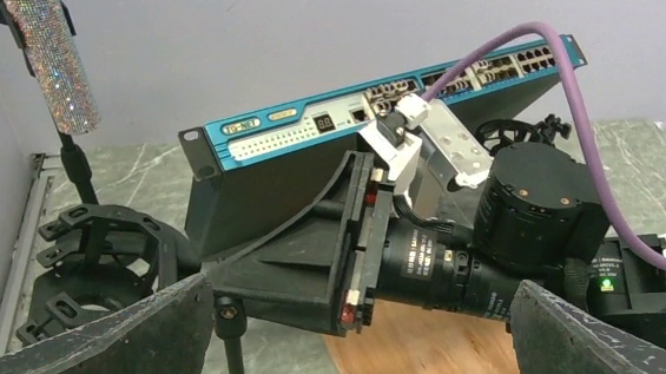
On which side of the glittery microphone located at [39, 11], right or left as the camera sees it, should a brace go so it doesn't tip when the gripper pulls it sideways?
right

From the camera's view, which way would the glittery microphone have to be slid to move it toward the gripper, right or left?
right

